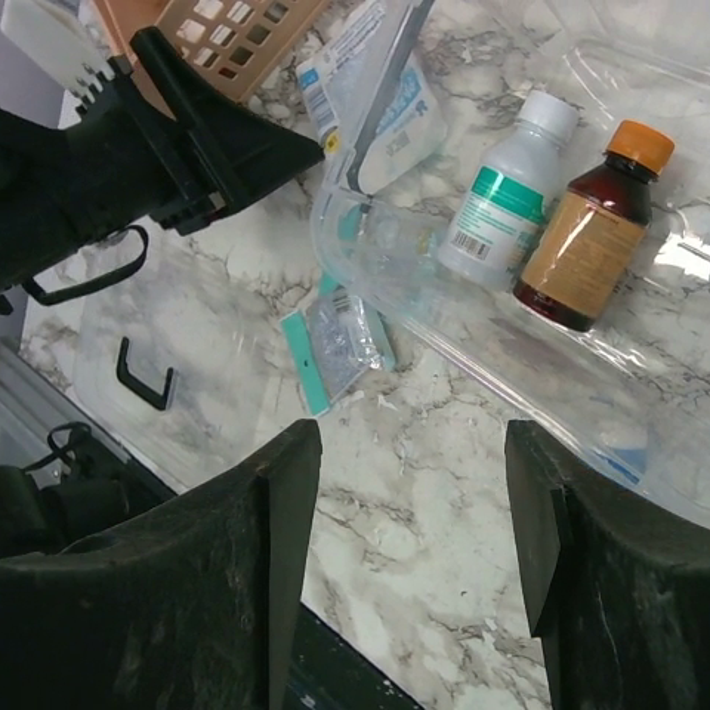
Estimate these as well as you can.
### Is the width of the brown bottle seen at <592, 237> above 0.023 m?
yes

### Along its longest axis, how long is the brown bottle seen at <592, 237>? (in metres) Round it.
around 0.10 m

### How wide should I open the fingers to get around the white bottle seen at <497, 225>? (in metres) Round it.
around 0.04 m

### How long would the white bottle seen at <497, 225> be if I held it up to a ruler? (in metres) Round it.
around 0.10 m

